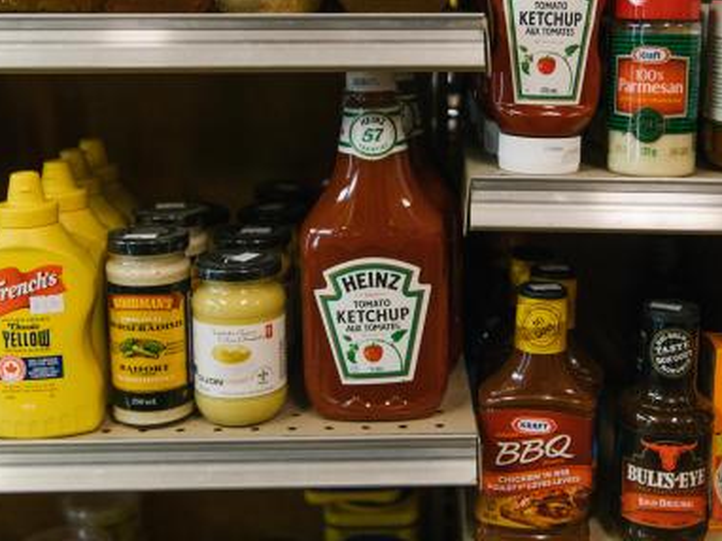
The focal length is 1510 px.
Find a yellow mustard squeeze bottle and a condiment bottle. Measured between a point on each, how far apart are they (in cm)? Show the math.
Yellow mustard squeeze bottle: at (33, 324), depth ≈ 102.8 cm
Condiment bottle: at (373, 273), depth ≈ 104.4 cm
Offset in the image plane ≈ 23.3 cm
Depth offset = 104.4 - 102.8 = 1.6 cm
Distance = √(offset in the image plane² + depth offset²) = √(23.3² + 1.6²) = 23.4 cm
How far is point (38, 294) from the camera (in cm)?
102.8
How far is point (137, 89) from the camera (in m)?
1.33
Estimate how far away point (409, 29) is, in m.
0.98
